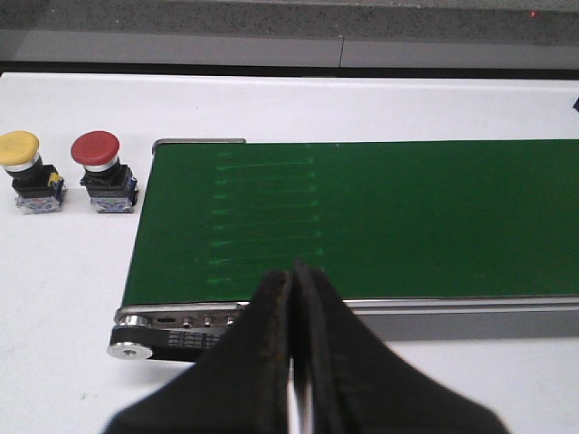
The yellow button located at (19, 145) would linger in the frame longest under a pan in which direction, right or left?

left

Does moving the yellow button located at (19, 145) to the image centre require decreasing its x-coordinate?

no

